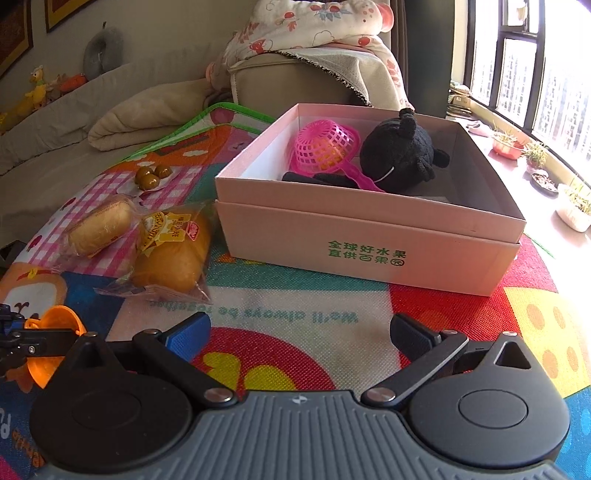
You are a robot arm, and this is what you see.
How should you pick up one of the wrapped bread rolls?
Gently, without squashing it.
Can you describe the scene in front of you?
A colourful patterned mat is spread out in a bright room, with an open box holding a black plush toy and a bright pink item with holes in it. Packaged bread and a few small round brownish items sit to the left. Behind them are a sofa and a window ledge with potted plants.
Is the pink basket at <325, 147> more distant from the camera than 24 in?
no
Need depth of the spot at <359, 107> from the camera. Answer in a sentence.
The depth of the spot at <359, 107> is 10.9 in.
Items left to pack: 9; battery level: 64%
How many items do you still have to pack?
9 items.
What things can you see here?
I can see an open box, a black plush toy, a pink item with holes, packaged bread, a colourful mat, a sofa and potted plants.
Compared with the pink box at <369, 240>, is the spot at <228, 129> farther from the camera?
yes
